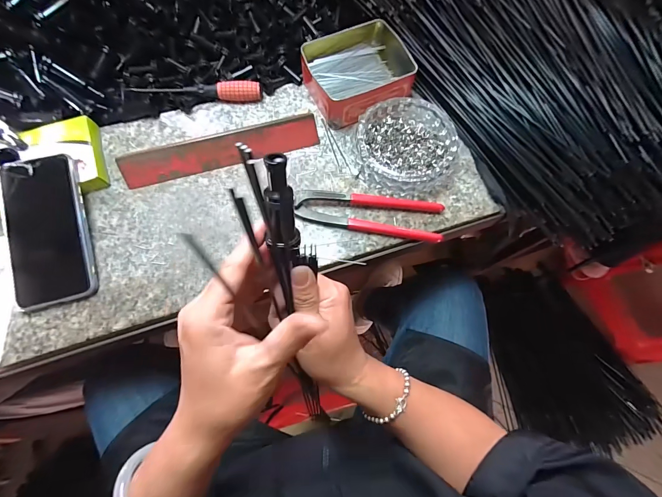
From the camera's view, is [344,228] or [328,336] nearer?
[328,336]

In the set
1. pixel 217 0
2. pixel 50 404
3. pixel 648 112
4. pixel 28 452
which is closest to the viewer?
pixel 648 112

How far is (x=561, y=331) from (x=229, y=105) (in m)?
1.291

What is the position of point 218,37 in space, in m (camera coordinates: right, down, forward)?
(-0.152, -0.287, 0.431)

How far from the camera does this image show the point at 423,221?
0.368 metres

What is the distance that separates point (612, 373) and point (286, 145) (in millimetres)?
1288

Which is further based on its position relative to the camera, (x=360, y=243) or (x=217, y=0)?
(x=217, y=0)

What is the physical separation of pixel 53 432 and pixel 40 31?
111.4 centimetres

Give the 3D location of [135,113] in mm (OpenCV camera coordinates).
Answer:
(-248, -171, 402)

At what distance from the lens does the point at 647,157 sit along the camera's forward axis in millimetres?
352

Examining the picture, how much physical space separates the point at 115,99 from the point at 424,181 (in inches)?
16.15

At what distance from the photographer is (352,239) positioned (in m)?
0.359

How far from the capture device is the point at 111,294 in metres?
0.333

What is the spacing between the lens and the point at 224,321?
0.189 meters

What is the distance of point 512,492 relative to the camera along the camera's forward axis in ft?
0.803

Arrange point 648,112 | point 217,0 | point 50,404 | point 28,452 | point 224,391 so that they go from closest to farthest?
point 224,391 → point 648,112 → point 217,0 → point 50,404 → point 28,452

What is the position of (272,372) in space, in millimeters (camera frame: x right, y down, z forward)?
(-34, 73, 185)

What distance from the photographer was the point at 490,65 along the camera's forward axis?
1.300 ft

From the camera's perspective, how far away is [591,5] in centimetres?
38.8

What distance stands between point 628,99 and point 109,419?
74.4cm

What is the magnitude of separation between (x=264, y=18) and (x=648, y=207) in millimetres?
525

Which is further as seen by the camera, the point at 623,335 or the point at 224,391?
the point at 623,335

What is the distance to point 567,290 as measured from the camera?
44.31 inches
